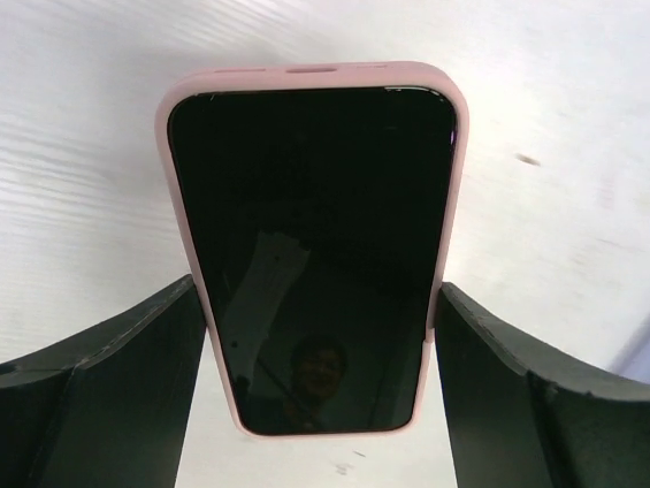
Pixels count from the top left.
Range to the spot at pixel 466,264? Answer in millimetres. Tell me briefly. 271 mm.
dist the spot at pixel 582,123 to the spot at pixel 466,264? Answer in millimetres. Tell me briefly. About 105 mm apart.
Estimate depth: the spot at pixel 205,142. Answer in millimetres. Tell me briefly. Maybe 110 mm.
